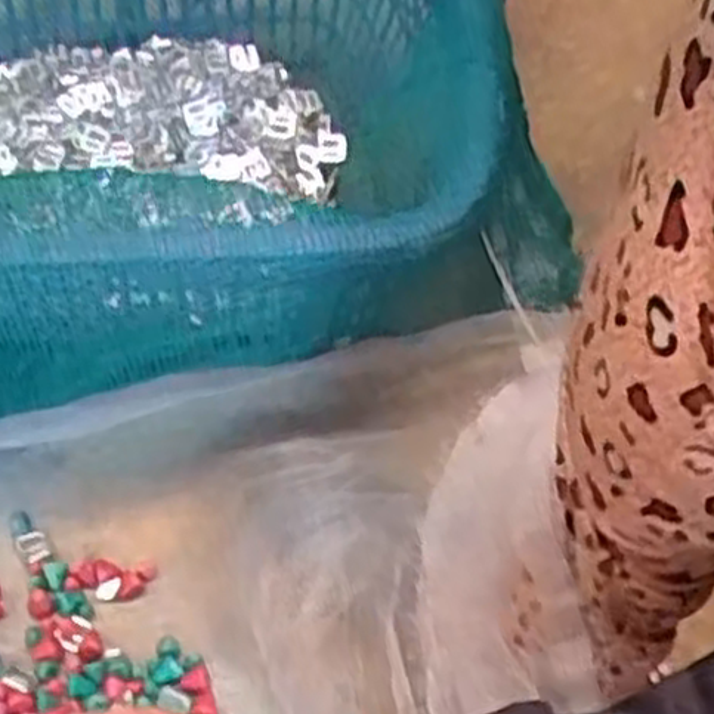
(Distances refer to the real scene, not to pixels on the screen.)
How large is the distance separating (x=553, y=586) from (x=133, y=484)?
0.30 meters

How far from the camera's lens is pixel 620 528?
385 millimetres

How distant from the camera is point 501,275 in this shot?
27.16 inches

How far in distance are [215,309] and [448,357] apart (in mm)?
171

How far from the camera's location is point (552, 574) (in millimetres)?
430

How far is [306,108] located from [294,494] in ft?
1.06

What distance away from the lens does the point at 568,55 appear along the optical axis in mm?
1169

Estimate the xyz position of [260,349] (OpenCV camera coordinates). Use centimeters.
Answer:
(-5.5, -0.4, 64.0)

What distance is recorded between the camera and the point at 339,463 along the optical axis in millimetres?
586

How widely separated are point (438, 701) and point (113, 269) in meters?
0.25

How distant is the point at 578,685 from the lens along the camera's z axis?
0.43 m

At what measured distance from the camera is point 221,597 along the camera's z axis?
0.58 m

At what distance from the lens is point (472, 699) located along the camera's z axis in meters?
0.46

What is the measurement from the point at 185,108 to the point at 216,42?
0.232 ft

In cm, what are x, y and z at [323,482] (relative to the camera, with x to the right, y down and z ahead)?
(-1.7, 6.3, 55.9)

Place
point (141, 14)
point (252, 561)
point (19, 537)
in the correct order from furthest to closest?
1. point (141, 14)
2. point (19, 537)
3. point (252, 561)

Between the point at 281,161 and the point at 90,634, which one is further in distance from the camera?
the point at 281,161

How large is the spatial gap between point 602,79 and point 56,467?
2.440 feet

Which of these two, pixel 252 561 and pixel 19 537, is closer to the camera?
pixel 252 561

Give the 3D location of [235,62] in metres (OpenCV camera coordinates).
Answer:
(-0.085, -0.201, 0.802)

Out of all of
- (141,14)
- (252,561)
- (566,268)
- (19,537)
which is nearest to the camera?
(252,561)

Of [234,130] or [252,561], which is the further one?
[234,130]

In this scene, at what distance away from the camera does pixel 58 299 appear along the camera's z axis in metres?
0.54
